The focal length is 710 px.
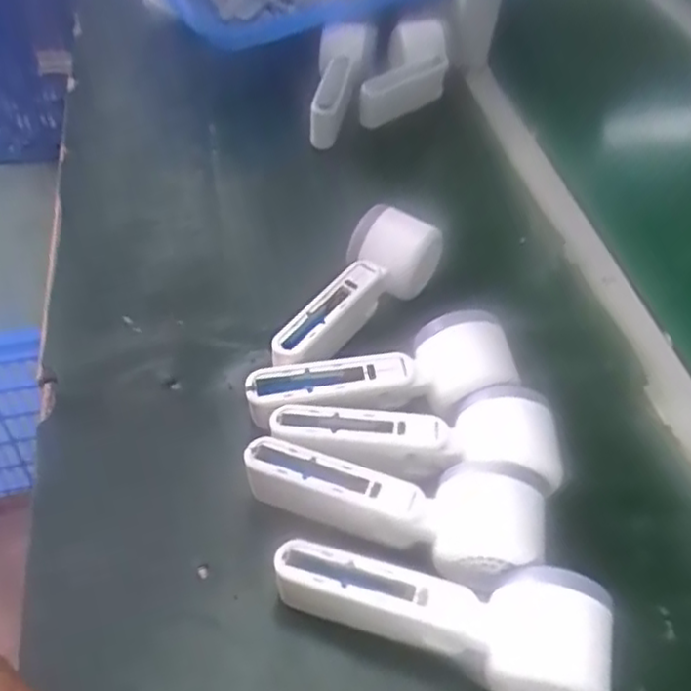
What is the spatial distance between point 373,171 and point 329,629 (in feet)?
1.391

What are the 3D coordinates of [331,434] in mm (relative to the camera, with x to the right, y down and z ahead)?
(-8, 51, 402)

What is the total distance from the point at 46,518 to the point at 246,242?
0.259 m

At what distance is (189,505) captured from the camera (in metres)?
0.406

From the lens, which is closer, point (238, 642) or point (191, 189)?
point (238, 642)

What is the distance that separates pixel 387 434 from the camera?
40.1 cm

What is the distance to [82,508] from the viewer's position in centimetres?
39.3

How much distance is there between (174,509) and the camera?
1.328 feet

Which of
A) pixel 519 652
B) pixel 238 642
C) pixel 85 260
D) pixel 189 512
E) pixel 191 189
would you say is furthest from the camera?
pixel 191 189

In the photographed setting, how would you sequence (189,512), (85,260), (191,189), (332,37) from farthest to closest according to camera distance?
(332,37) → (191,189) → (85,260) → (189,512)

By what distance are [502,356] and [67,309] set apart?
283 millimetres

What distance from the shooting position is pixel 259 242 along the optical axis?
568mm

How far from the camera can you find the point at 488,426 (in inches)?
15.93

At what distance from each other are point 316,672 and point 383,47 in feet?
1.738

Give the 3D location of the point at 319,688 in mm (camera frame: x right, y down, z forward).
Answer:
(-13, 172, 355)

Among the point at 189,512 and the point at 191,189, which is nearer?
the point at 189,512

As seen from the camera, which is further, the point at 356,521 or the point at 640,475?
the point at 640,475

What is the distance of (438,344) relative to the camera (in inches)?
16.99

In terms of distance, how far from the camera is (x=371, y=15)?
65.1cm

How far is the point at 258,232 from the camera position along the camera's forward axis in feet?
1.884

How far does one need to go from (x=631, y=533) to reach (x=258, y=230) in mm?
352

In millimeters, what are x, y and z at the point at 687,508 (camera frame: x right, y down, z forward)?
(204, 98, 423)

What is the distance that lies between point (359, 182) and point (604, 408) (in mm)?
303
